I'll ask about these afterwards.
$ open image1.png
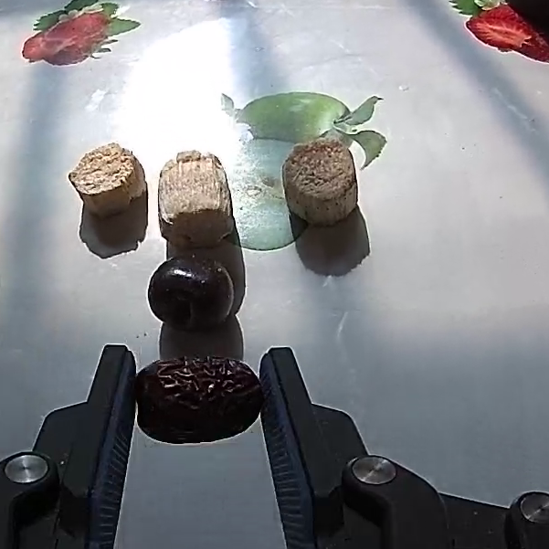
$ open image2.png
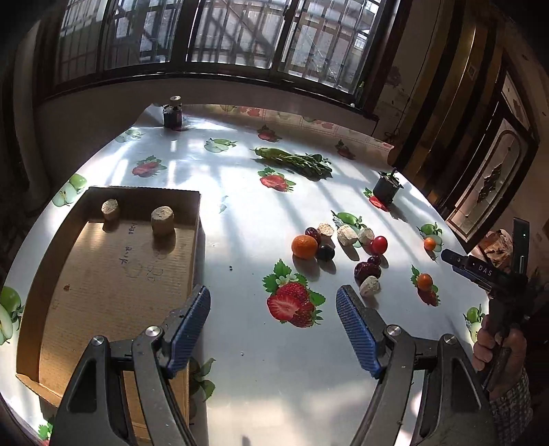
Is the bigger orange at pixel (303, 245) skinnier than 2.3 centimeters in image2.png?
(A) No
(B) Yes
(A)
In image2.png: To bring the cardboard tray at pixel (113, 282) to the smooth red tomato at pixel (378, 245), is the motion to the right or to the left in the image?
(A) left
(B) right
(B)
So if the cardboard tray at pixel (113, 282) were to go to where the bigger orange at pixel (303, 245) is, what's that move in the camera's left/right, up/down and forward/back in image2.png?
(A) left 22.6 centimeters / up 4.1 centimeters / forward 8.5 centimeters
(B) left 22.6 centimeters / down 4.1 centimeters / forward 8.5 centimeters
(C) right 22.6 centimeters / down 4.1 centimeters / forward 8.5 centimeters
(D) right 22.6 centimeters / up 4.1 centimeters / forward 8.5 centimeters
(D)
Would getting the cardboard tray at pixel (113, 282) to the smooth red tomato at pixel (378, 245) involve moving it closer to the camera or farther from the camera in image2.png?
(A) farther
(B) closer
(A)
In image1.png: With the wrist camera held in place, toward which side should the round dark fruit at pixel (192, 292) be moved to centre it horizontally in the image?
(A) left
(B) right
(B)
